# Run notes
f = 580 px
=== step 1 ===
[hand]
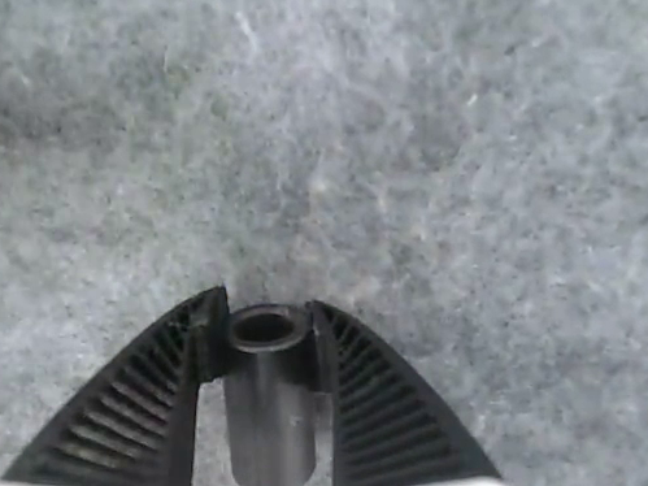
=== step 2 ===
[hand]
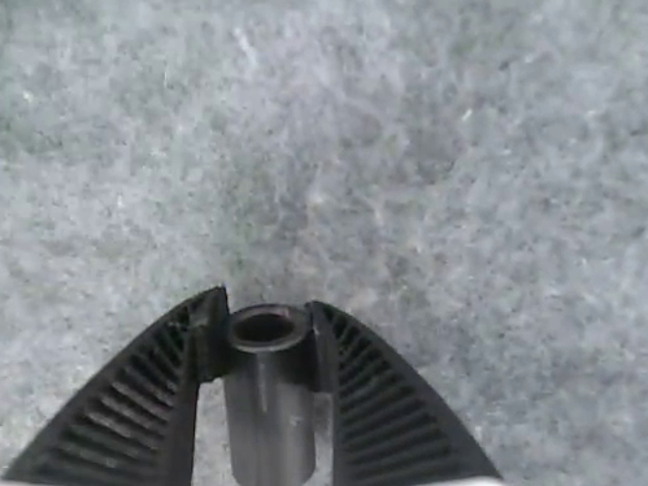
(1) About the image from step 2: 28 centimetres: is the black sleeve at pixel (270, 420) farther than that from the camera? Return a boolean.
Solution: False
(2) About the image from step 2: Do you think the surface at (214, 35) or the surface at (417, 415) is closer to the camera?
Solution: The surface at (417, 415).
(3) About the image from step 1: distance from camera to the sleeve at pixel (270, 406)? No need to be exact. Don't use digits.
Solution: Eleven centimetres.
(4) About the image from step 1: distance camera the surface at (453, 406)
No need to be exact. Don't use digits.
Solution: Thirteen centimetres.
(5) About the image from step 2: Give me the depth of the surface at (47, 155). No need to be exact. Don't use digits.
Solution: Twelve centimetres.
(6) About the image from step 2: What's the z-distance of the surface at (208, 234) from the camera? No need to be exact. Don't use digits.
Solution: Thirteen centimetres.
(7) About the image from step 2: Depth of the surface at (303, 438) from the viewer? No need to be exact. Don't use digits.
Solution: Twelve centimetres.
